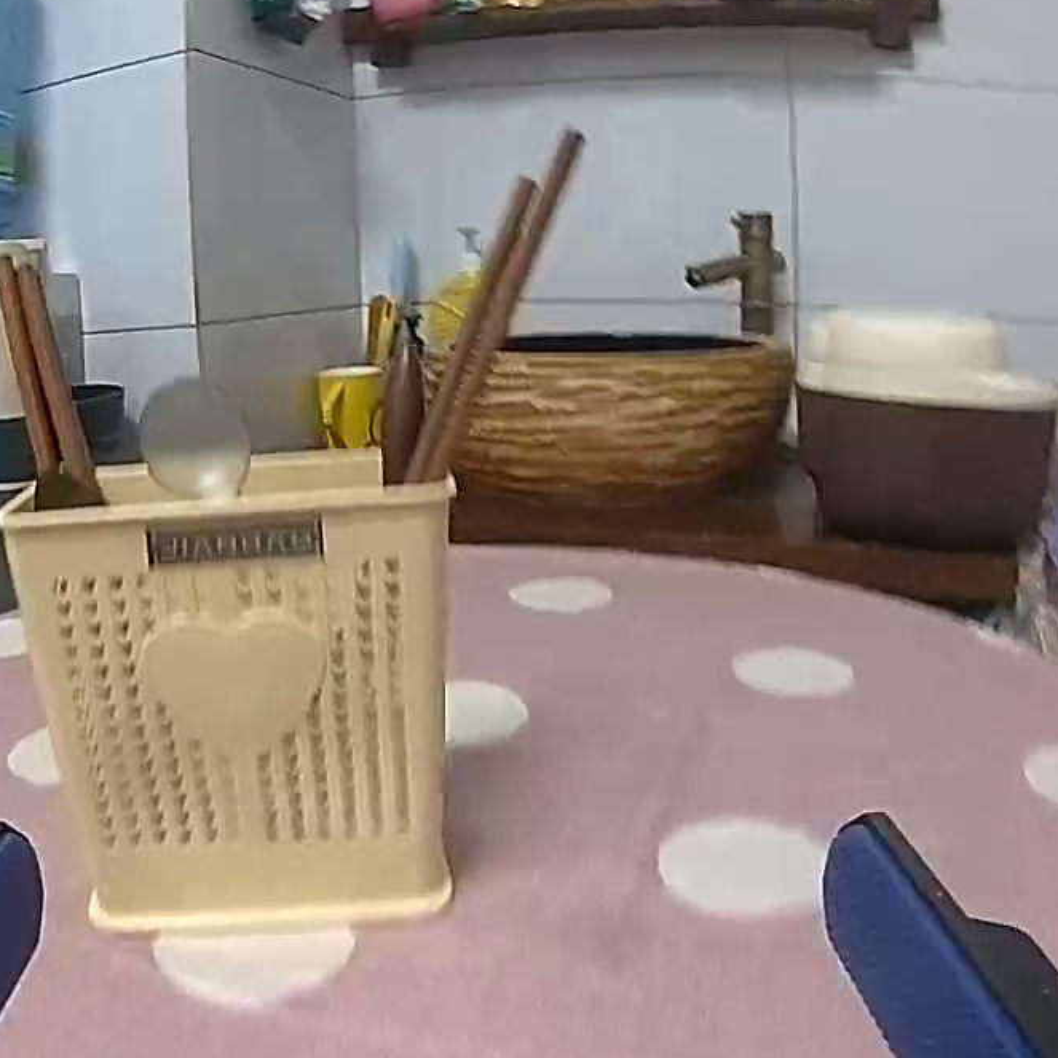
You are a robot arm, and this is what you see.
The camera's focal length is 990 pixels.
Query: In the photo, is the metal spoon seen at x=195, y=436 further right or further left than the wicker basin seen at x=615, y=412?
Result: left
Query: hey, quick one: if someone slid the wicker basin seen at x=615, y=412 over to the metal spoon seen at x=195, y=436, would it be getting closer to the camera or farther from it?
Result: closer
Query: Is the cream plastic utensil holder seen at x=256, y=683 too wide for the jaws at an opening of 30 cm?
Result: no
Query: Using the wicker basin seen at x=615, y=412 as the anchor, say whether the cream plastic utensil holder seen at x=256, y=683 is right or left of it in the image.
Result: left
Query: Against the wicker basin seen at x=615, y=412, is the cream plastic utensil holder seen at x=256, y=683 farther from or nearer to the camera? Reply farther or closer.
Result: closer
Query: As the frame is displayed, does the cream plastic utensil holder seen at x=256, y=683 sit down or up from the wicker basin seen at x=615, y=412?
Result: down
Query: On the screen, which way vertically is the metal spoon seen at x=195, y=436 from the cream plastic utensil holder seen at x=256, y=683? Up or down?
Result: up
